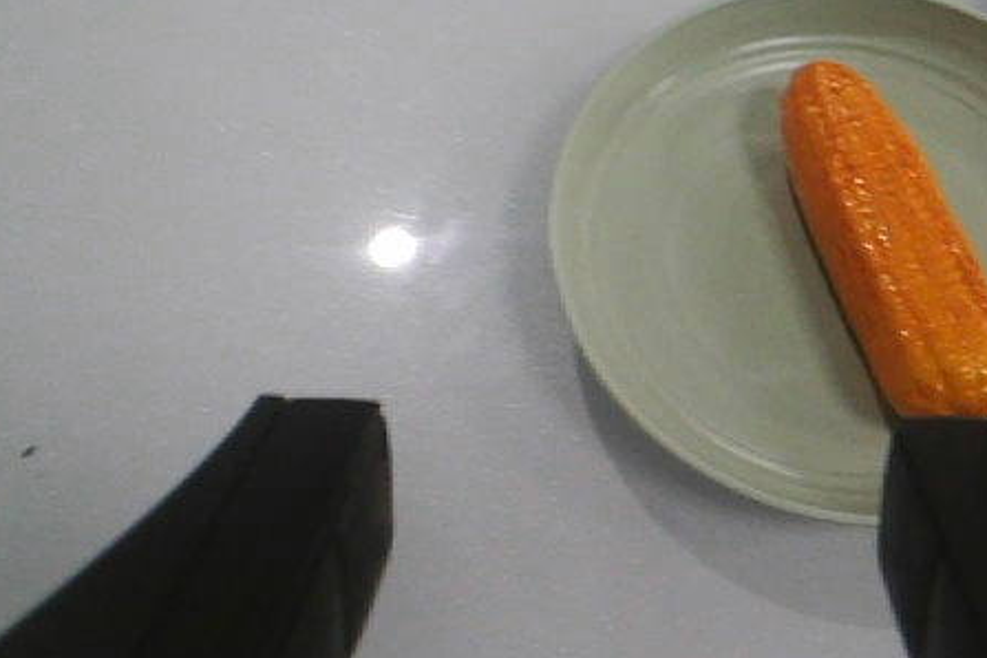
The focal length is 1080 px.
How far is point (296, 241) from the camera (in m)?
0.367
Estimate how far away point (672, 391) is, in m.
0.334
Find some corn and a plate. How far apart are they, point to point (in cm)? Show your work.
Corn: pixel (926, 319), depth ≈ 31.0 cm
Plate: pixel (701, 310), depth ≈ 35.1 cm
Gap across the image ≈ 6.2 cm
Depth gap = 35.1 − 31.0 = 4.1 cm
Total distance = √(gap across the image² + depth gap²) = √(6.2² + 4.1²) = 7.4 cm
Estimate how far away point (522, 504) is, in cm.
32.6
